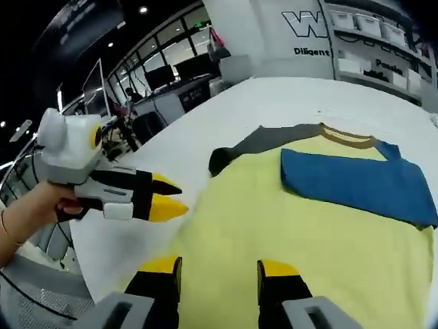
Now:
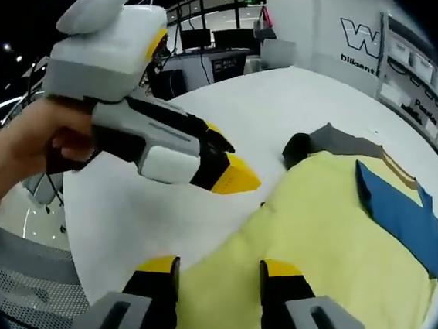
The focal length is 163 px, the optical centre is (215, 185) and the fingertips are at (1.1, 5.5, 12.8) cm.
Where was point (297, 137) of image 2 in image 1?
[215, 153]
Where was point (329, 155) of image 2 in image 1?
[249, 156]
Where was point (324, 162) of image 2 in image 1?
[244, 163]
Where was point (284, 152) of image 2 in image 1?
[210, 167]
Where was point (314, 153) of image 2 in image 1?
[234, 160]
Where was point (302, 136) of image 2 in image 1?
[219, 151]
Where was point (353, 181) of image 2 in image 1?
[278, 170]
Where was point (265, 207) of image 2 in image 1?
[191, 217]
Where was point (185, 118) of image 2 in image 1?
[133, 176]
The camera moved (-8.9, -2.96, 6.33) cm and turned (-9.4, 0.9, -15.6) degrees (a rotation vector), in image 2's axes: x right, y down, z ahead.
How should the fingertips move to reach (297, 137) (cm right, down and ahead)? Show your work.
In image 1: (215, 153)
Lens distortion: too large to triangulate
Depth ≈ 17.8 cm
Right of the camera ≈ 10.2 cm
Down from the camera ≈ -5.9 cm
Offset = (right, down, depth) - fingertips = (10.2, -5.9, 17.8) - (1.1, 5.5, 12.8) = (9.1, -11.4, 5.0) cm
Between the fingers? no
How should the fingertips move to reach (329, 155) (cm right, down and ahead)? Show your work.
In image 1: (249, 156)
Lens distortion: too large to triangulate
Depth ≈ 18.4 cm
Right of the camera ≈ 15.8 cm
Down from the camera ≈ -4.1 cm
Offset = (right, down, depth) - fingertips = (15.8, -4.1, 18.4) - (1.1, 5.5, 12.8) = (14.7, -9.6, 5.6) cm
Between the fingers? no
